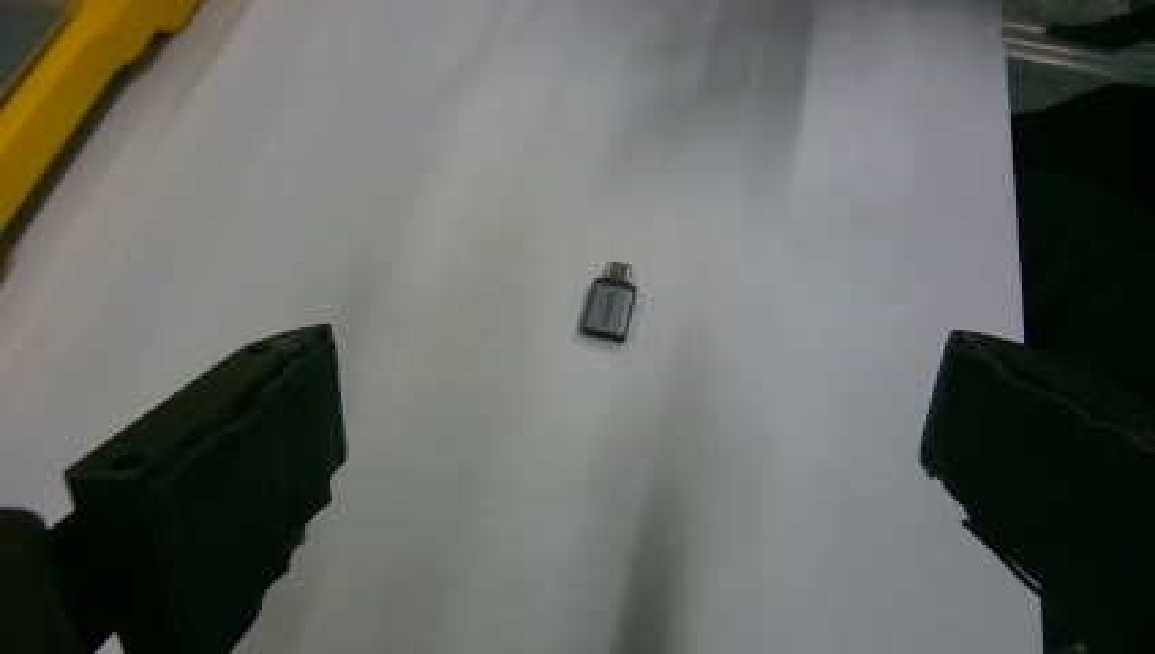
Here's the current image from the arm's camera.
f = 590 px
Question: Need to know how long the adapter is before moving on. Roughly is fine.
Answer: It's about 3cm long.

